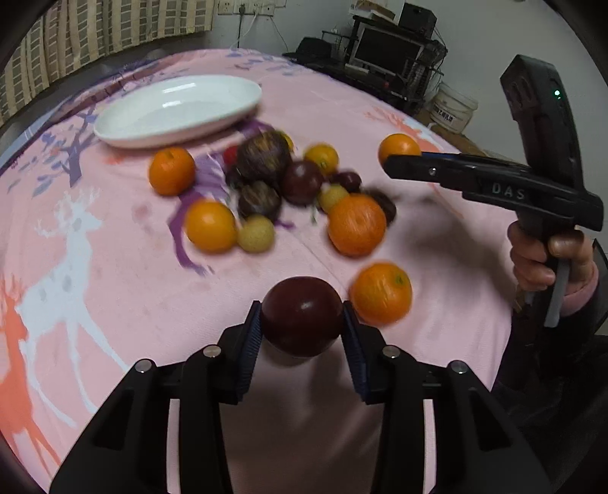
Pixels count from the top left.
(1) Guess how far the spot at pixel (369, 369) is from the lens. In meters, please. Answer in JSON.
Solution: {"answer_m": 0.068}
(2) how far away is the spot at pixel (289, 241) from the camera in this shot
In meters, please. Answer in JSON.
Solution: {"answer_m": 0.177}
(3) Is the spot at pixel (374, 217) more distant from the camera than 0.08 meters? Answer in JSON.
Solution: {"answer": true}
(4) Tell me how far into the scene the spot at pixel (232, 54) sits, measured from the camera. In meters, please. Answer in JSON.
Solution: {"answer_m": 0.534}
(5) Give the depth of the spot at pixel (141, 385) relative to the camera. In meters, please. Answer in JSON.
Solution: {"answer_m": 0.051}
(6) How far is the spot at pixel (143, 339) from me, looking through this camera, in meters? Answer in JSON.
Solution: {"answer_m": 0.115}
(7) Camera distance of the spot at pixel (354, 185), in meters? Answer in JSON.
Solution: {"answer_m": 0.201}
